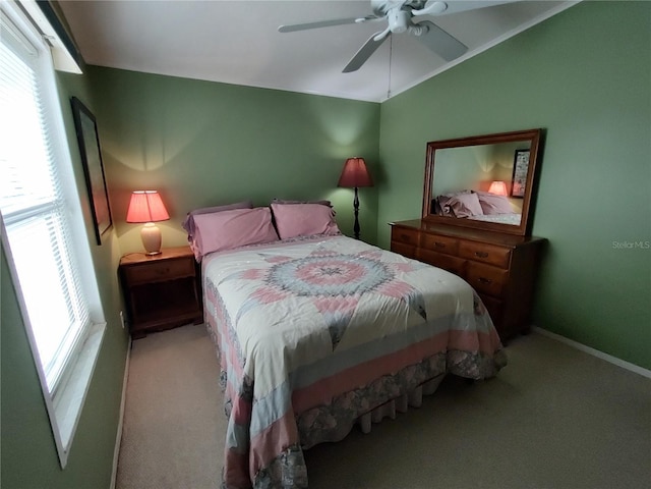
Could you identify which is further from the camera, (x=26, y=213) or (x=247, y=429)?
(x=247, y=429)

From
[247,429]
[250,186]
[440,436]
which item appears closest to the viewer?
[247,429]

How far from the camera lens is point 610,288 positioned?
6.77 feet

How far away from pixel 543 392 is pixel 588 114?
6.31ft

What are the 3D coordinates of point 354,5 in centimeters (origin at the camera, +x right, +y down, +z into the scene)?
(20, -161, 197)

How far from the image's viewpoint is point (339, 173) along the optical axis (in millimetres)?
3723

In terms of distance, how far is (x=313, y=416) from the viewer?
4.31 feet

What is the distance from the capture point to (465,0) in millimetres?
1353

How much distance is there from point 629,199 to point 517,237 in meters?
0.69

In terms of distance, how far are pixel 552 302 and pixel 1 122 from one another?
336cm

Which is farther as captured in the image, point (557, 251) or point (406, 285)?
point (557, 251)

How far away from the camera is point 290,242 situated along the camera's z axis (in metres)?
2.73

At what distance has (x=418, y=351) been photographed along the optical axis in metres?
1.58

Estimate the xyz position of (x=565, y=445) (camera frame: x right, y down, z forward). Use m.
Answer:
(1.21, 1.01, 1.47)

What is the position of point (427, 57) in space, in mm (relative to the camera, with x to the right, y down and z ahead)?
(972, -1775, 2773)

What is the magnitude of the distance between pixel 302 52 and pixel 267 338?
2441mm

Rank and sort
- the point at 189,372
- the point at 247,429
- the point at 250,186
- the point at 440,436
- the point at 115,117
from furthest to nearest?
the point at 250,186, the point at 115,117, the point at 189,372, the point at 440,436, the point at 247,429

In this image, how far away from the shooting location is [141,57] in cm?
238

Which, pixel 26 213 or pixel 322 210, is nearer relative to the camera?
pixel 26 213

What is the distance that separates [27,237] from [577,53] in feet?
10.9

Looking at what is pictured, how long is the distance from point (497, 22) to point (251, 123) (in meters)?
2.33

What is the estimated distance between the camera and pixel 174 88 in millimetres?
2713

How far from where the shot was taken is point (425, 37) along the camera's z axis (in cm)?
176
